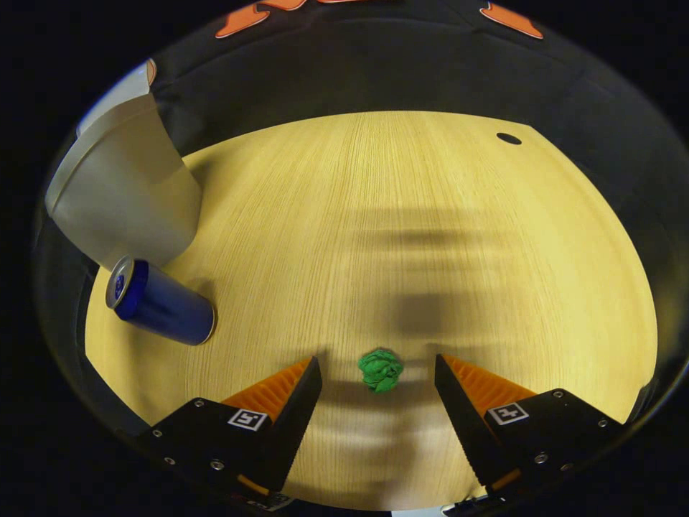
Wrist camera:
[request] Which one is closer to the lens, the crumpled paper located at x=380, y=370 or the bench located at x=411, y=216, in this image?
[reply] The crumpled paper
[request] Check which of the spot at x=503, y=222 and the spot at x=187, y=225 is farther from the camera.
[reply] The spot at x=187, y=225
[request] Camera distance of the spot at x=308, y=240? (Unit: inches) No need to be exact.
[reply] Roughly 8 inches
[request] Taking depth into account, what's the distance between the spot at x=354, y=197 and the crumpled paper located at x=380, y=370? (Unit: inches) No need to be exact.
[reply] Roughly 7 inches
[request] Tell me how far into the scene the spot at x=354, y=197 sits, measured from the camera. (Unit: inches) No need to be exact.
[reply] Roughly 9 inches
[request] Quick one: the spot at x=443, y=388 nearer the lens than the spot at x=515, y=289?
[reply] Yes
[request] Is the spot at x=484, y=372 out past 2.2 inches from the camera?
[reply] Yes
